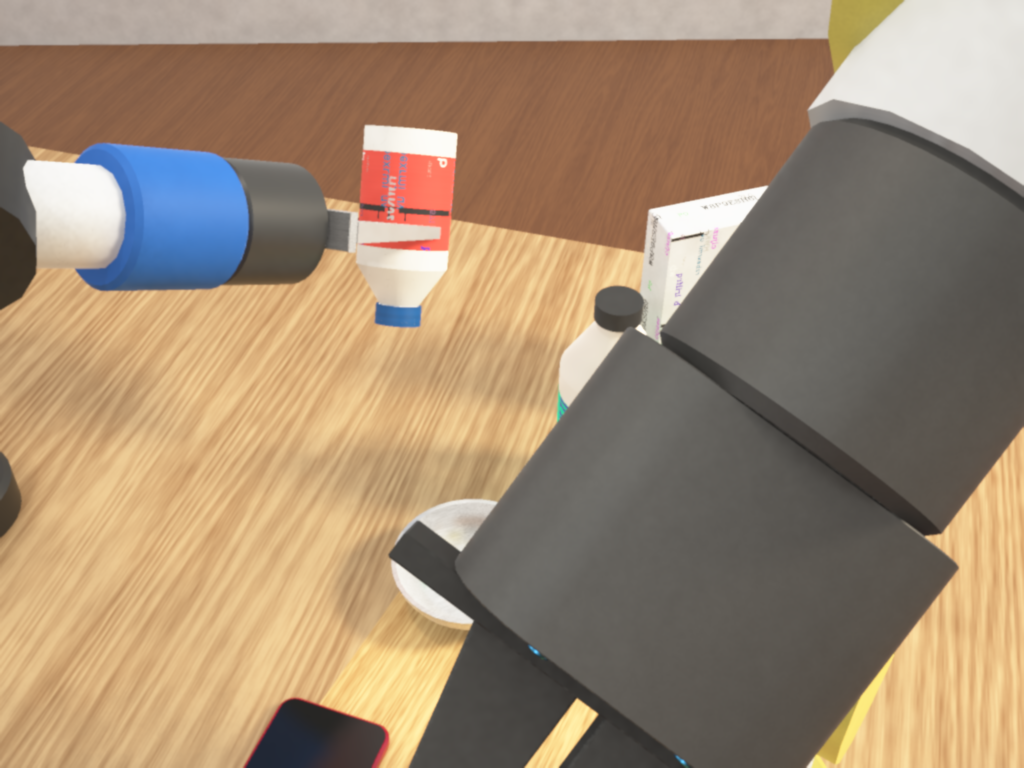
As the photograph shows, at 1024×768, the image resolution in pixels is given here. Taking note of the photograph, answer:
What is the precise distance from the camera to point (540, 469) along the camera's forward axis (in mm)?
229

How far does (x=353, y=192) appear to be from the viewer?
281.5cm

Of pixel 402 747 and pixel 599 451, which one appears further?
pixel 402 747

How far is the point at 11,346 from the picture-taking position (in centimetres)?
96.0

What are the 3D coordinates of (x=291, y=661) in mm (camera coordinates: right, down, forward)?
(-136, 172, 739)

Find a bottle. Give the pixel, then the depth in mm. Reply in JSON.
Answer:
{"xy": [407, 197], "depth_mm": 741}

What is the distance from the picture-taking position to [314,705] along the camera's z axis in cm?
70.6

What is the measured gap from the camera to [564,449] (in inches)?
8.89

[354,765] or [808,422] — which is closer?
[808,422]

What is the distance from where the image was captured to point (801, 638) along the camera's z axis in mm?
216

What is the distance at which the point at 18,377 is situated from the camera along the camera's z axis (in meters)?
0.933

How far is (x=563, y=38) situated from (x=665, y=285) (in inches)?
108.91

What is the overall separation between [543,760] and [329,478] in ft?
0.881

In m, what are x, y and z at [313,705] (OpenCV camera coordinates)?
(-0.117, 0.190, 0.706)

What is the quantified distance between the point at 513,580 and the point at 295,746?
1.676 feet

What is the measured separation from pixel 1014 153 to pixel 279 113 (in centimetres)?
304.0

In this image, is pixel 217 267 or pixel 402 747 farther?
pixel 402 747

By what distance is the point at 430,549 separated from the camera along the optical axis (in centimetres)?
23.6
